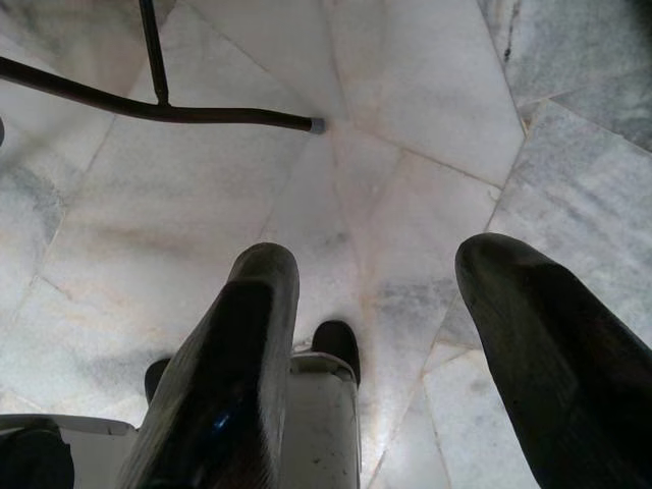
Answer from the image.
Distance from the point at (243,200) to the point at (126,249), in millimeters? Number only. 210
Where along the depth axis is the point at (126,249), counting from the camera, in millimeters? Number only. 672
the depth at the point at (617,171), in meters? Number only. 0.637
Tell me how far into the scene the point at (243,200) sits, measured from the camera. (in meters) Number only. 0.664
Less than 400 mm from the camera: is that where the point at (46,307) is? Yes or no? no
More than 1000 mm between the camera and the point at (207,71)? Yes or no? no
